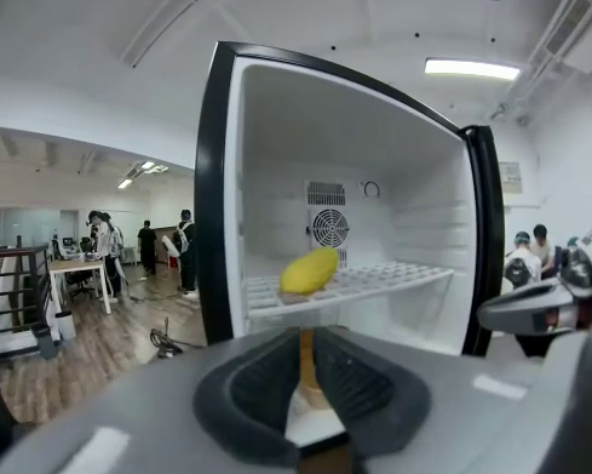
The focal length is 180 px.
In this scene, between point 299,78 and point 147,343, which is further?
point 147,343

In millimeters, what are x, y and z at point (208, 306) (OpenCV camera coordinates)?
(-67, 53, 128)

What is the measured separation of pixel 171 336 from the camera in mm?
454

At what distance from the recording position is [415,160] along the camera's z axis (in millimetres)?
329

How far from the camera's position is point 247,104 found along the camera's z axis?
179mm

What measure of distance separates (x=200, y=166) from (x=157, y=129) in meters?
3.416

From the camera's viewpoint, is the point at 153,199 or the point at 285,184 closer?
the point at 285,184

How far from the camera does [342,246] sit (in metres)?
0.395

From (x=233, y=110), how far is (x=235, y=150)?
0.036 meters

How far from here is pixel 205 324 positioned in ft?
0.419

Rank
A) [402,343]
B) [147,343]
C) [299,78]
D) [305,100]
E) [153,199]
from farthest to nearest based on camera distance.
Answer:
[153,199] > [147,343] > [402,343] > [305,100] > [299,78]

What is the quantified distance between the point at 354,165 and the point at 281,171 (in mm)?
165

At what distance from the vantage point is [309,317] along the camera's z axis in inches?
14.90

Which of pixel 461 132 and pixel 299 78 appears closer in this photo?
pixel 299 78

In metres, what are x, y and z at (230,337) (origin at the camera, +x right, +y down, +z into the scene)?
(-0.053, 0.081, 0.132)

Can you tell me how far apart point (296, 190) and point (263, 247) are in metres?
0.133

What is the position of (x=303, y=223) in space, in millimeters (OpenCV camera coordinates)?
(15, -27, 373)

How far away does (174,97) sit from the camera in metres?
2.160

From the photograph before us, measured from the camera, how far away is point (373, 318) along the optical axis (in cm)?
42.3

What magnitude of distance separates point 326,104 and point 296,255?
0.881 feet

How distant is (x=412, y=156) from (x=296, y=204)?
26.0 cm

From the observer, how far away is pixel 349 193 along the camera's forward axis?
1.323ft

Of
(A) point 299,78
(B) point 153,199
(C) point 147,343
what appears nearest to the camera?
(A) point 299,78
